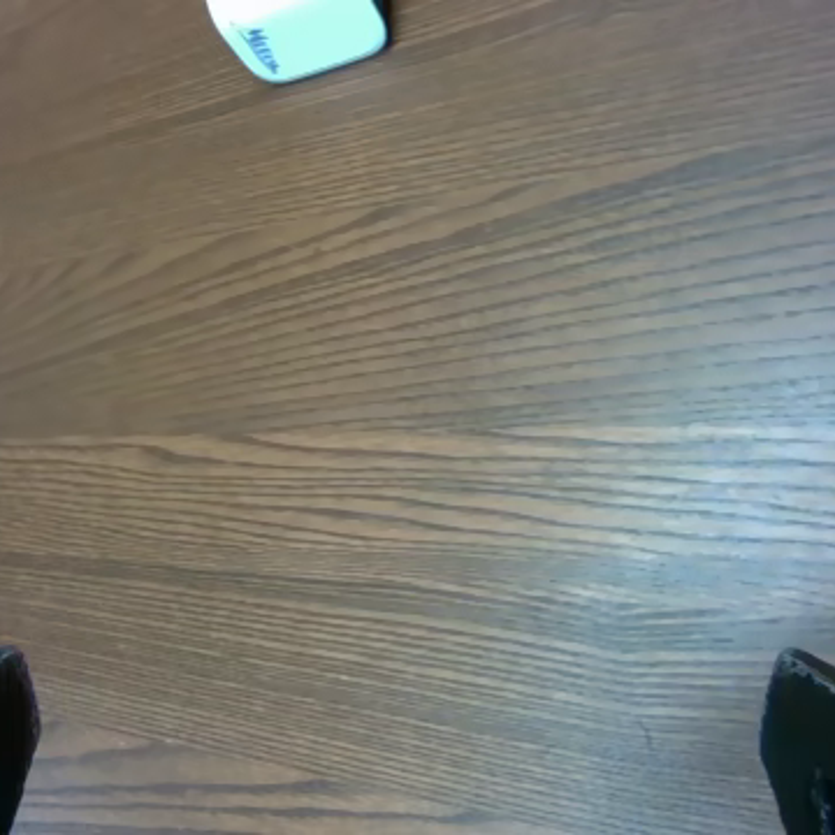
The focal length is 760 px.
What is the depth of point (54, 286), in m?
0.505
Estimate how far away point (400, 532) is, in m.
0.355
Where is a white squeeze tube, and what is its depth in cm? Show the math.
Pixel: (295, 38)
Edges: (228, 41), (386, 41)
Apparent span = 386 − 228 = 158 px
Physical span ≈ 8.8 cm
Distance = focal length × physical span / apparent span = 760 × 8.8 / 158 = 42.3 cm
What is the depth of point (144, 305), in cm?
46.2
